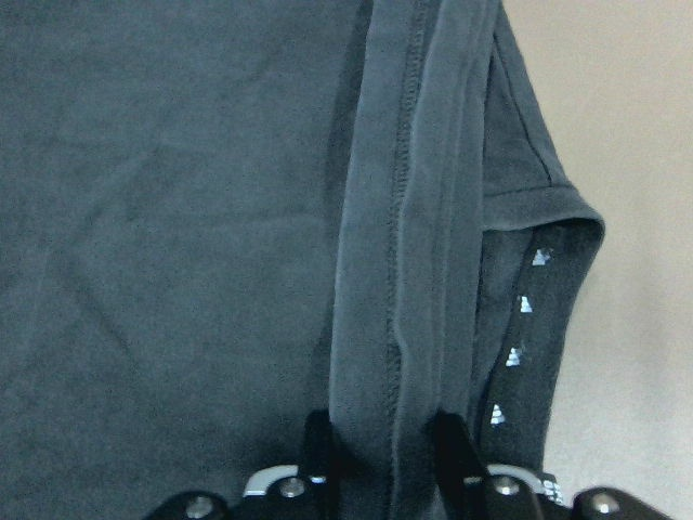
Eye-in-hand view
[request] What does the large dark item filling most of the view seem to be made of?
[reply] It seems to be made of soft woven or knitted fabric.
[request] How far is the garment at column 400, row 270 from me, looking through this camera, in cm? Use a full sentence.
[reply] The scene depth at the garment at column 400, row 270 is 15.3 cm.
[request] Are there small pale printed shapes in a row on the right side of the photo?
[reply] Yes, a row of small pale shapes runs along a dark strip on the right.
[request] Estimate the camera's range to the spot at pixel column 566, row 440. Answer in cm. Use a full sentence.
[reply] The depth of the spot at pixel column 566, row 440 is 17.7 cm.
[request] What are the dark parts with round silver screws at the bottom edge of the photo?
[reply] The robot's gripper fingers
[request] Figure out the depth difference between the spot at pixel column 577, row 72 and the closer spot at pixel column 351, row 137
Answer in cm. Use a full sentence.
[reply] The spot at pixel column 577, row 72 sits deeper in the scene than the spot at pixel column 351, row 137, by 5.6 cm.
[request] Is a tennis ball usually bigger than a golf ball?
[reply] Yes, a tennis ball is usually bigger than a golf ball.
